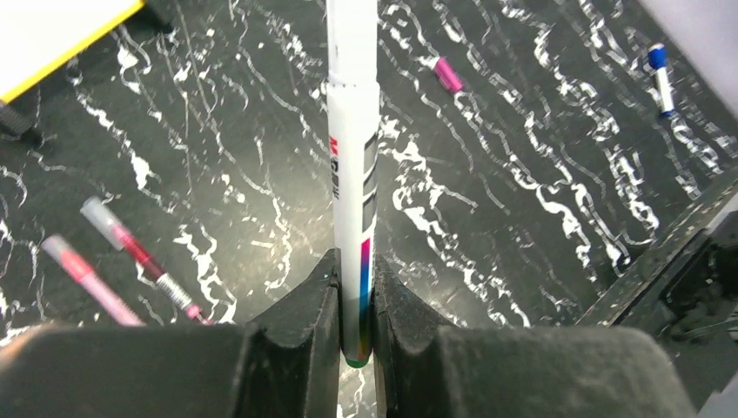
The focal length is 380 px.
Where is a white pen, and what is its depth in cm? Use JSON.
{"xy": [352, 95], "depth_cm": 6.7}
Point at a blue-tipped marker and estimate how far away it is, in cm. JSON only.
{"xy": [657, 52], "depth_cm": 52.2}
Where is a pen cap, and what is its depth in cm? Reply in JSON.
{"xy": [101, 217], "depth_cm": 28.9}
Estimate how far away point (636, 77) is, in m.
0.513
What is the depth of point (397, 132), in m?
0.389
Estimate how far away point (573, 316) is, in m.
0.384
